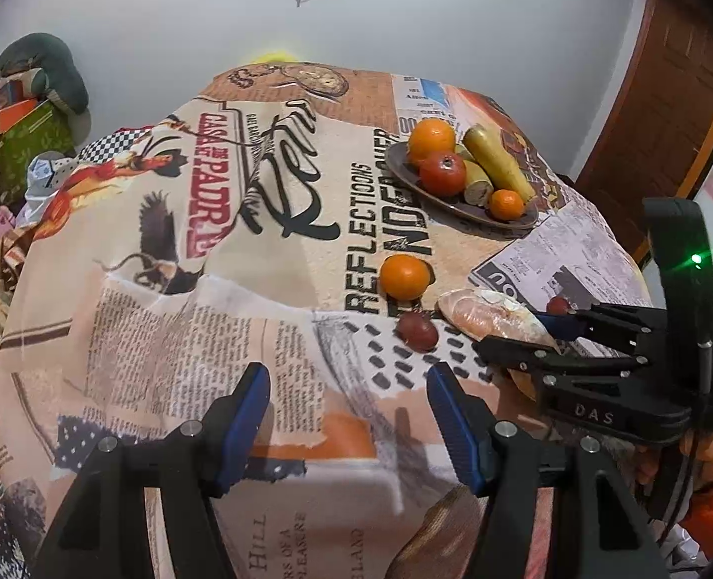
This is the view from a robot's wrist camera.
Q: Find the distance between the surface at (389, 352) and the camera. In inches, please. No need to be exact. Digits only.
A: 7
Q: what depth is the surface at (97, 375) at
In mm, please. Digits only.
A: 145
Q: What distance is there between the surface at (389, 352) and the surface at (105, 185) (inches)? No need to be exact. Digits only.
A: 11
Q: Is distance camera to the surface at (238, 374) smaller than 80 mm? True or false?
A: false
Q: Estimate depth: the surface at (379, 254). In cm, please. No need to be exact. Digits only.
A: 24
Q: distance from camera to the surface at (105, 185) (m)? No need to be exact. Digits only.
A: 0.19
